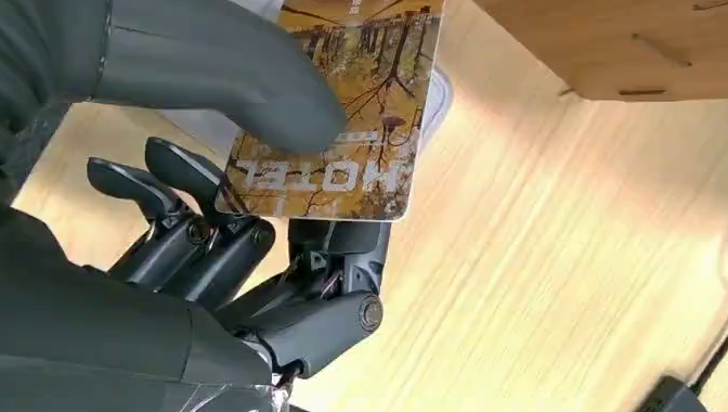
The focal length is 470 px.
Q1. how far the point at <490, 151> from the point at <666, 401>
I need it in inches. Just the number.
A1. 9.5

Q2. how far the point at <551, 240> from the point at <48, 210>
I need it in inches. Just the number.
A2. 10.4

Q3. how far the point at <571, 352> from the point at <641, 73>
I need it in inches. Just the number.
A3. 7.3

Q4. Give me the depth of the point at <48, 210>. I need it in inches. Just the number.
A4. 7.1

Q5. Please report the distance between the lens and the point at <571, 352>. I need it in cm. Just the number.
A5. 31.9

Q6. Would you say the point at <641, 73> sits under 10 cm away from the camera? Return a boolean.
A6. False

